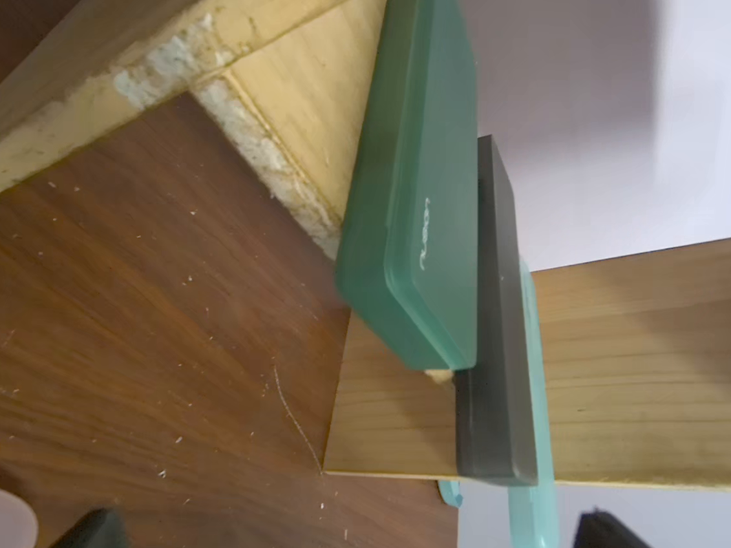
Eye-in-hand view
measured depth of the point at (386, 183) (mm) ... 145
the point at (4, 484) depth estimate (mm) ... 229
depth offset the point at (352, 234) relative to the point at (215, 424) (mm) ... -213
